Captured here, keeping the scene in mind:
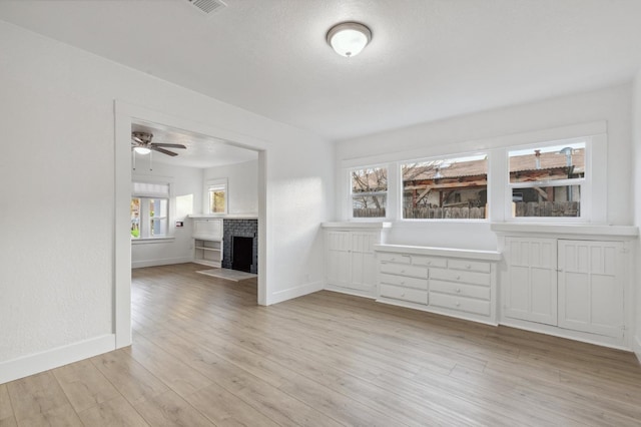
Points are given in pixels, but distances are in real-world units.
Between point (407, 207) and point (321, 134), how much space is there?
78.3 inches

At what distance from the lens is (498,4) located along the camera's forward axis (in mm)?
2090

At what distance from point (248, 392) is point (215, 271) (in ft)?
18.0

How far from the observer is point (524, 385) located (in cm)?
236

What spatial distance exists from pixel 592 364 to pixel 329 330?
2.47 m

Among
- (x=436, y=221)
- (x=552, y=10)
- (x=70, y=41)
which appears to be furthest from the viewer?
(x=436, y=221)

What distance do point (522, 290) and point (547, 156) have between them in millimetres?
1709

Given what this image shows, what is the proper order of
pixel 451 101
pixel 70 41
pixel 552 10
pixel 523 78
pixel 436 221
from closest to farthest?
pixel 552 10 → pixel 70 41 → pixel 523 78 → pixel 451 101 → pixel 436 221

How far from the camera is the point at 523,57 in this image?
2783 mm

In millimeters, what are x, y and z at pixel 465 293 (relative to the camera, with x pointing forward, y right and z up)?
(3945, 1880, -1035)

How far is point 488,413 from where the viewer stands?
2.01 meters

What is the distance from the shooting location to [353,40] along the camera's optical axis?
236 cm

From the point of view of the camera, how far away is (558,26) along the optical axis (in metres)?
2.33

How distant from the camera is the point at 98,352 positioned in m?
2.81

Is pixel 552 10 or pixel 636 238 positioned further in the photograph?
pixel 636 238

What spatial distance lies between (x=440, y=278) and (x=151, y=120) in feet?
13.1

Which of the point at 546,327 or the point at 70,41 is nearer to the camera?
the point at 70,41

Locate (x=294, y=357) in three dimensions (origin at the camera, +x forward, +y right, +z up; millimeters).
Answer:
(2822, -237, -1336)

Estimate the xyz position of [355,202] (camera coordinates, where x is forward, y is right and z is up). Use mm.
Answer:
(5727, 652, 198)

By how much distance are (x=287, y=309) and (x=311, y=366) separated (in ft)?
5.61

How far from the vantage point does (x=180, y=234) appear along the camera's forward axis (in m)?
8.60

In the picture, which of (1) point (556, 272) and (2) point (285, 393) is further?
(1) point (556, 272)

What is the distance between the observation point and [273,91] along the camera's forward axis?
357cm
